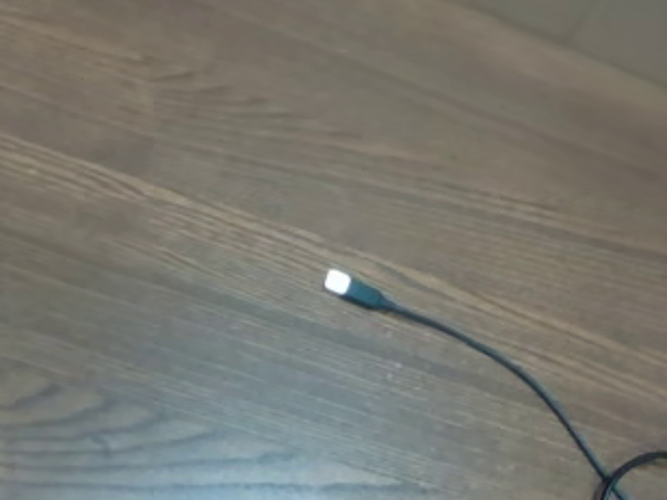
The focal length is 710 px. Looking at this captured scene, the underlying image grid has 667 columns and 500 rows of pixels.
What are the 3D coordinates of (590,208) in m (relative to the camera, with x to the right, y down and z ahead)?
(0.227, -0.036, 0.641)

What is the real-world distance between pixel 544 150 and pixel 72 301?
0.45 metres

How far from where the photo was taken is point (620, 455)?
494 millimetres

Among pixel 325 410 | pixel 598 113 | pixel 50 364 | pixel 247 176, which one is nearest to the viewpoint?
pixel 50 364

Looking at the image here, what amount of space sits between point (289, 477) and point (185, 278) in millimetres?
143

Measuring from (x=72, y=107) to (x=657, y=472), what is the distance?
0.49 m

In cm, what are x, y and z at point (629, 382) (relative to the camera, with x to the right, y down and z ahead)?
(22.3, 10.1, 53.8)

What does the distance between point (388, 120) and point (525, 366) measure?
0.24 meters

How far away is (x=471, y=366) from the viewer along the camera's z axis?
0.49 metres

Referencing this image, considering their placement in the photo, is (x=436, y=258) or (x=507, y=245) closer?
(x=436, y=258)

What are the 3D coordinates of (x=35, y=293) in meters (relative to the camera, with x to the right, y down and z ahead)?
(-0.176, 0.026, 0.406)

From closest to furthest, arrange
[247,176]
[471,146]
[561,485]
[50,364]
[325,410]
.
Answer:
1. [50,364]
2. [325,410]
3. [561,485]
4. [247,176]
5. [471,146]

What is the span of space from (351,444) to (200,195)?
20.0 cm

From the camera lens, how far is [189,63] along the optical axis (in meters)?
0.57

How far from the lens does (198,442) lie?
391 millimetres

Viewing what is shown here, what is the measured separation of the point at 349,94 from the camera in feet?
2.01

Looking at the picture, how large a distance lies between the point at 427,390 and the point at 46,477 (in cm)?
24.3

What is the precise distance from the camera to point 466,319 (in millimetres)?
516

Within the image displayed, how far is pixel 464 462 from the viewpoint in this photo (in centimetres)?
44.6

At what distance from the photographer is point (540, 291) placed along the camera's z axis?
1.834ft

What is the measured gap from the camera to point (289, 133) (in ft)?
1.84

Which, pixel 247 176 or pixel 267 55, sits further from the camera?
pixel 267 55

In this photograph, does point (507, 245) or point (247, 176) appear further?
point (507, 245)
